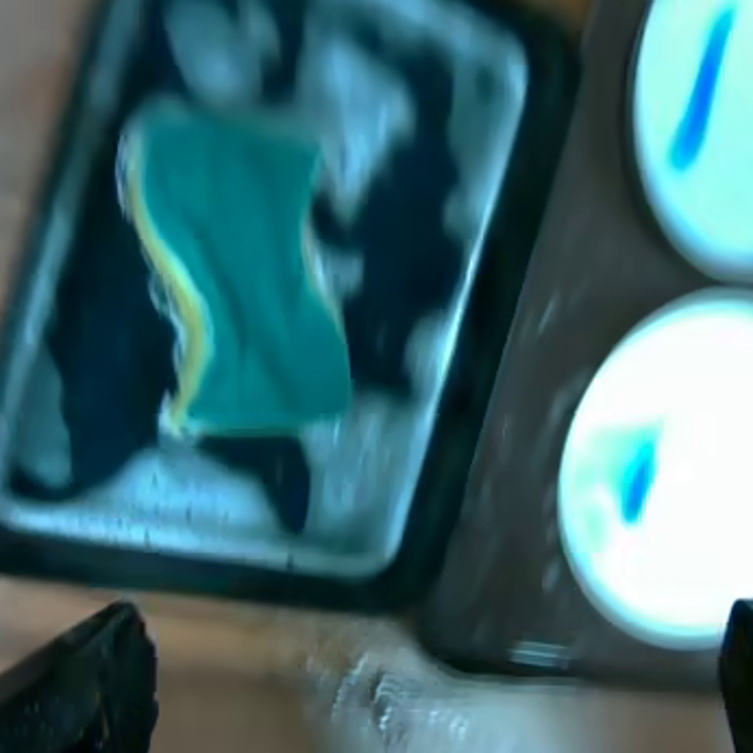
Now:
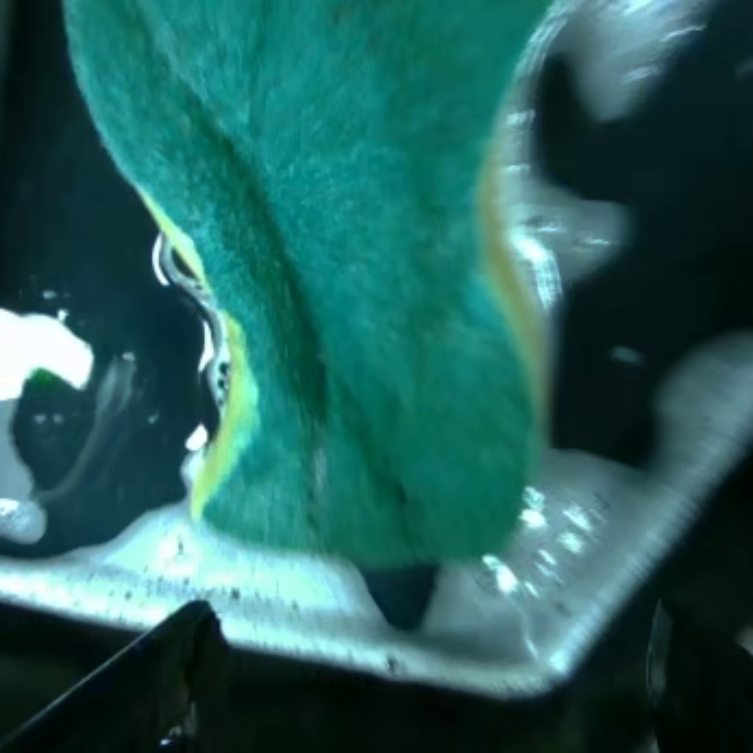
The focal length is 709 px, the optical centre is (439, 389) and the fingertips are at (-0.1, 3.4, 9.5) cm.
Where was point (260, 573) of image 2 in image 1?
[202, 495]
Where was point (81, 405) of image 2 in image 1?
[101, 384]
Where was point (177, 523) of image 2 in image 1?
[153, 459]
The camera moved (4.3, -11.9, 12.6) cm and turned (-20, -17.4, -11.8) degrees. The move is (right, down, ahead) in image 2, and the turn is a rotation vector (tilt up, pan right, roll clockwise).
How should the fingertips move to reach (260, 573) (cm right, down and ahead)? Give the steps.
In image 1: (202, 495)
Lens distortion: small
With the camera's turn undone = (202, 495) rotated by (20, 17.4, 11.8) degrees = (434, 218)
Shift in y = 218 - 573 = -355 px
Pixels from centre = 218 - 389 = -171 px
Depth = (focal length × move down - pixels from centre × move ahead) / shift = (709 × (-11.9) - (-171) × 12.6) / (-355) = (-8437.1 - (-2154.6)) / (-355) = -6282.5 / (-355) = 17.7 cm
Right of the camera = (x - centre x) × depth / focal length = (260 - 439) × 17.7 / 709 = -4.5 cm
Down from the camera = (y - centre y) × depth / focal length = (573 - 389) × 17.7 / 709 = 4.6 cm
Offset = (right, down, depth) - fingertips = (-4.5, 4.6, 17.7) - (-0.1, 3.4, 9.5) = (-4.4, 1.2, 8.2) cm
Between the fingers? no
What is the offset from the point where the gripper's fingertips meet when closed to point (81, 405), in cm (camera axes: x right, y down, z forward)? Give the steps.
In image 1: (101, 384)
Lens distortion: small
With the camera's turn undone = (101, 384) rotated by (20, 17.4, 11.8) degrees = (356, 89)
Shift in y = 89 - 405 = -316 px
Pixels from centre = 89 - 389 = -300 px
Depth = (focal length × move down - pixels from centre × move ahead) / shift = (709 × (-11.9) - (-300) × 12.6) / (-316) = (-8437.1 - (-3780)) / (-316) = -4657.1 / (-316) = 14.7 cm
Right of the camera = (x - centre x) × depth / focal length = (81 - 439) × 14.7 / 709 = -7.4 cm
Down from the camera = (y - centre y) × depth / focal length = (405 - 389) × 14.7 / 709 = 0.3 cm
Offset = (right, down, depth) - fingertips = (-7.4, 0.3, 14.7) - (-0.1, 3.4, 9.5) = (-7.3, -3.1, 5.2) cm
Between the fingers? no
